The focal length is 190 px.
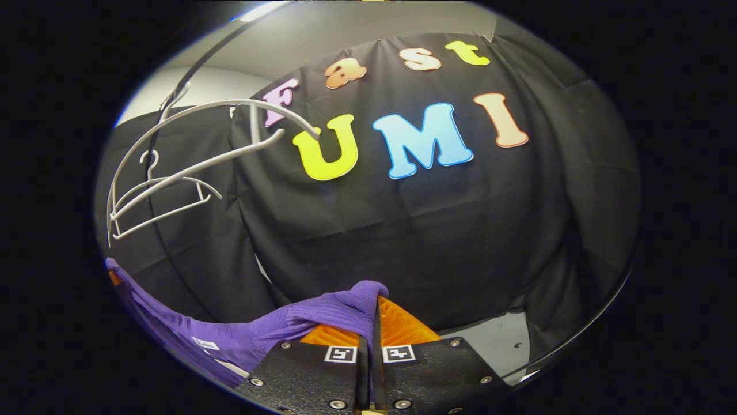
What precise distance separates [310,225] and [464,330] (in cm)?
106.5

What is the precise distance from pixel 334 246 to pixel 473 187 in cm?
62.1

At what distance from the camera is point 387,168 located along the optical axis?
67.5 centimetres

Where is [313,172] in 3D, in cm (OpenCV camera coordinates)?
(-24.1, -19.2, 75.1)

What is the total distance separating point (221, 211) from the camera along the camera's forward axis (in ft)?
2.517

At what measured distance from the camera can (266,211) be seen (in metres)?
0.830

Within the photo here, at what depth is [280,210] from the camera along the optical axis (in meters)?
0.807

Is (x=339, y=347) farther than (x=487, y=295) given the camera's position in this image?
No

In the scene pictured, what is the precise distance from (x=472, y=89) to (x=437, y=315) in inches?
47.28

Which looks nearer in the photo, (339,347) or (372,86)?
(339,347)

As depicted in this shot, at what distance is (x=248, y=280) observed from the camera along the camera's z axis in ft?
2.602

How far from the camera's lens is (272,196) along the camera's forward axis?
0.816 metres

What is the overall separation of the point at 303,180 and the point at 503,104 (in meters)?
0.951

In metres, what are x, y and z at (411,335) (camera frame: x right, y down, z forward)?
(0.024, 0.079, 0.079)

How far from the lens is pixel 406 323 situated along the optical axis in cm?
9.4

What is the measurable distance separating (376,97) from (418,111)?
196mm

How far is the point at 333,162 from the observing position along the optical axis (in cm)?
73.1

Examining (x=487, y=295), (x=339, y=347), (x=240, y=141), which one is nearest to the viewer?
(x=339, y=347)

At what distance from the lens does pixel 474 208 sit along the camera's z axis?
0.600 m

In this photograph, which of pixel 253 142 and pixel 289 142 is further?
pixel 289 142

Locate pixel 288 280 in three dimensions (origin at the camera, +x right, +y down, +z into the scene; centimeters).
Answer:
(-44.3, 43.2, 87.4)

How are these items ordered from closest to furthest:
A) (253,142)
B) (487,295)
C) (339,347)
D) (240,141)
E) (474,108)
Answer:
1. (339,347)
2. (253,142)
3. (474,108)
4. (487,295)
5. (240,141)

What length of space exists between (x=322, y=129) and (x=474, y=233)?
2.627 ft
